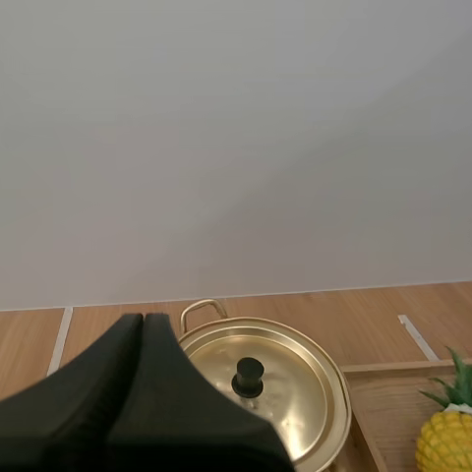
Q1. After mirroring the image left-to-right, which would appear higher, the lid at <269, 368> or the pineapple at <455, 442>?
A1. The lid.

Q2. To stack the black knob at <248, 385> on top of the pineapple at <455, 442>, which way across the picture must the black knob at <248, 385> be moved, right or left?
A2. Right.

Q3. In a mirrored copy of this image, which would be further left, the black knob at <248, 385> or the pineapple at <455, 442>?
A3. The pineapple.

